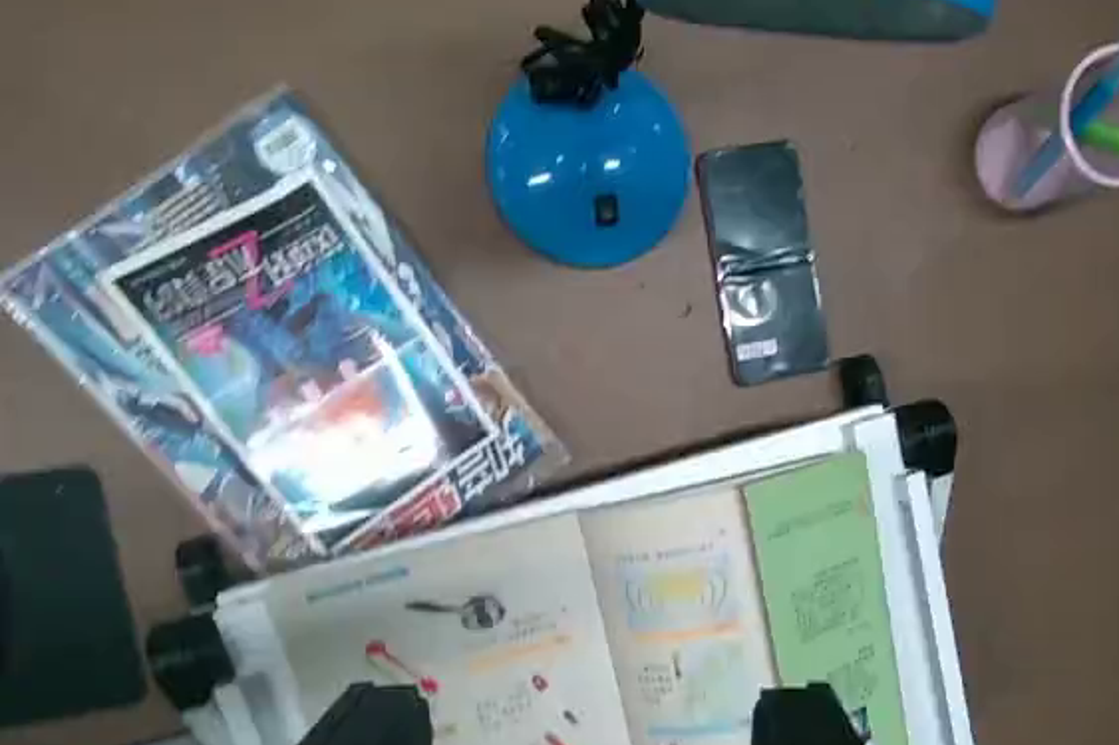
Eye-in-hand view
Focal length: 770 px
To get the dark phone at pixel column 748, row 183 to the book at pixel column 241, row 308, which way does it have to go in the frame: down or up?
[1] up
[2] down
2
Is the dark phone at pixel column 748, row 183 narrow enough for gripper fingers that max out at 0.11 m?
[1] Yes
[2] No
1
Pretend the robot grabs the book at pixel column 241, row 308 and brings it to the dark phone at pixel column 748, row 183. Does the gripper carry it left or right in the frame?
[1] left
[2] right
2
